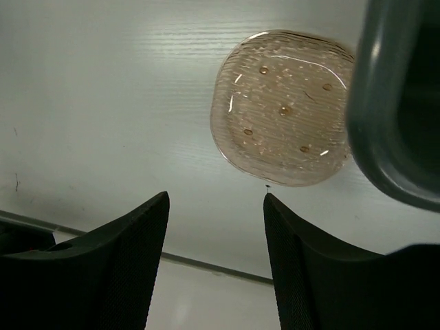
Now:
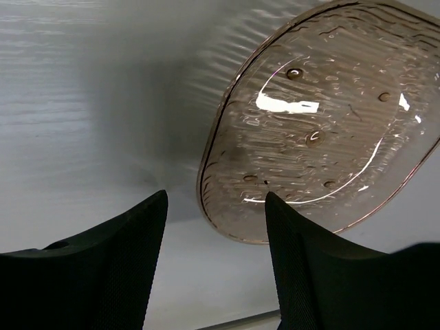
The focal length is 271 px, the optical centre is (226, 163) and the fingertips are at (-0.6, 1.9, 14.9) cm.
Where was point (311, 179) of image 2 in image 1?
[289, 143]
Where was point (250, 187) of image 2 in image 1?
[248, 139]
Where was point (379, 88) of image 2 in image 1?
[321, 81]
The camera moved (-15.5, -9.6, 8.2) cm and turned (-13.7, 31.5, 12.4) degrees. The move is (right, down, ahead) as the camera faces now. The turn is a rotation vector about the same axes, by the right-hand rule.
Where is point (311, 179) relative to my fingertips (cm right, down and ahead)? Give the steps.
In image 1: (289, 143)
Lens distortion: small
Corrected for the turn = (289, 143) rotated by (13.7, -31.5, -12.4) degrees = (121, 75)
Parallax in x = 121 - 311 = -190 px
Pixels from centre = 121 - 226 = -105 px
Depth = (focal length · move right - pixels from centre · move ahead) / parallax = (271 · (-15.5) - (-105) · 8.2) / (-190) = (-4200.5 - (-861)) / (-190) = -3339.5 / (-190) = 17.6 cm
Right of the camera = (x - centre x) · depth / focal length = (311 - 226) · 17.6 / 271 = 5.5 cm
Down from the camera = (y - centre y) · depth / focal length = (179 - 163) · 17.6 / 271 = 1.0 cm
Offset = (right, down, depth) - fingertips = (5.5, 1.0, 17.6) - (-0.6, 1.9, 14.9) = (6.1, -0.9, 2.7) cm
If I closed now, would that point be between the fingertips? no
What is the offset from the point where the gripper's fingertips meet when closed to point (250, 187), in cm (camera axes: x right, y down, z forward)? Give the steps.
In image 1: (248, 139)
Lens distortion: small
Corrected for the turn = (248, 139) rotated by (13.7, -31.5, -12.4) degrees = (70, 76)
Parallax in x = 70 - 250 = -180 px
Pixels from centre = 70 - 226 = -156 px
Depth = (focal length · move right - pixels from centre · move ahead) / parallax = (271 · (-15.5) - (-156) · 8.2) / (-180) = (-4200.5 - (-1279.2)) / (-180) = -2921.3 / (-180) = 16.2 cm
Right of the camera = (x - centre x) · depth / focal length = (250 - 226) · 16.2 / 271 = 1.4 cm
Down from the camera = (y - centre y) · depth / focal length = (187 - 163) · 16.2 / 271 = 1.4 cm
Offset = (right, down, depth) - fingertips = (1.4, 1.4, 16.2) - (-0.6, 1.9, 14.9) = (2.0, -0.5, 1.3) cm
If I closed now, would that point be between the fingertips? maybe
